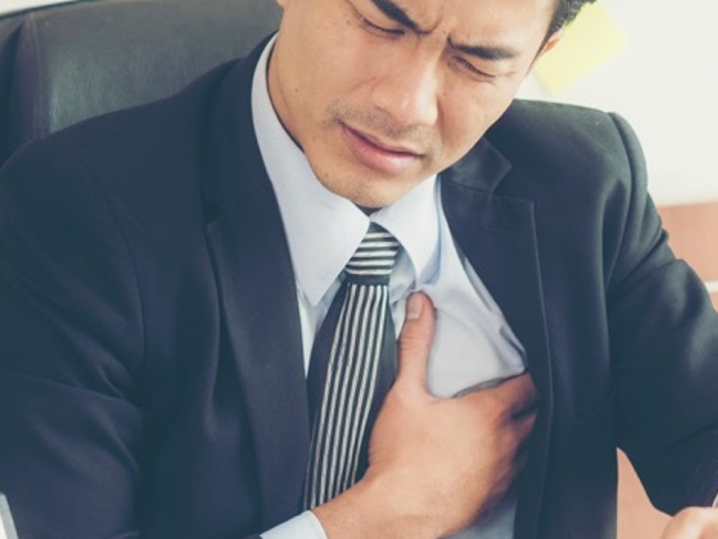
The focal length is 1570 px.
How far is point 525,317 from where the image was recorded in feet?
4.57

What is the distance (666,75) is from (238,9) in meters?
1.12

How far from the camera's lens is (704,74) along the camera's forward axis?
7.99ft

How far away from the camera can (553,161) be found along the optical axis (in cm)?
148

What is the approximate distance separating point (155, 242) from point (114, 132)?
0.11 meters

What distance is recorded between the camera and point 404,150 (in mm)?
1293

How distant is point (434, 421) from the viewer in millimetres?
1320

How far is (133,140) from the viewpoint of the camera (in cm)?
134

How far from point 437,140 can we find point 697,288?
35 cm

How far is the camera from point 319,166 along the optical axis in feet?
4.36

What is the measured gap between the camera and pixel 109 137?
1.34 meters

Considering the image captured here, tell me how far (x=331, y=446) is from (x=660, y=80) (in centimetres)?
127

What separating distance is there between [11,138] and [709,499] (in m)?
0.67

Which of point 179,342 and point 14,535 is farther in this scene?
point 179,342

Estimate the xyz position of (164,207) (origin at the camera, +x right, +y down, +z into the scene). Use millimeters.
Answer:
(-161, -51, 1317)

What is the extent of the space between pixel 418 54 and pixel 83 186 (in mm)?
295

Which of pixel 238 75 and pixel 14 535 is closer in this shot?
pixel 14 535

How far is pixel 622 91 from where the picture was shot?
2423 millimetres

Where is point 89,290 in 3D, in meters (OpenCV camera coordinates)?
(-0.22, 0.02, 1.29)

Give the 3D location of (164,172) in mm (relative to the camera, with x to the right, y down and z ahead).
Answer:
(-163, -81, 1331)
